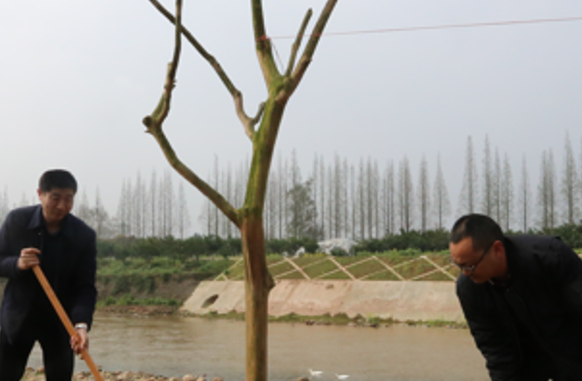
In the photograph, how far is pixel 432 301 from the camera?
22.0m

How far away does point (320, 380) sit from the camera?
35.6 feet

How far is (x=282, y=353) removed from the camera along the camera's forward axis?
14383mm

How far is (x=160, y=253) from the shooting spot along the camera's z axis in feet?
137

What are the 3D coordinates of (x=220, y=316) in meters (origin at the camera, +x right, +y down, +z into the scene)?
(-2.53, 4.56, 25.19)

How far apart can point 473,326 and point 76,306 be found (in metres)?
2.29

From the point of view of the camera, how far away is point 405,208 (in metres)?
59.8

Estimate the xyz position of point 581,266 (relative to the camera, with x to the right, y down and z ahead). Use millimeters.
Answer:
(1272, 343, 3159)

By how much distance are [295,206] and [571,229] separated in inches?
1041

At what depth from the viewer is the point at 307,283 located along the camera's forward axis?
25.8 metres

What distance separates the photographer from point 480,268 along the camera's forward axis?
306cm

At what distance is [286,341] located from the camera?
656 inches

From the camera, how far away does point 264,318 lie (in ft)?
9.74

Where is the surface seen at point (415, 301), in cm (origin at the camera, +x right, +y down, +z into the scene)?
(391, 354, 2240)
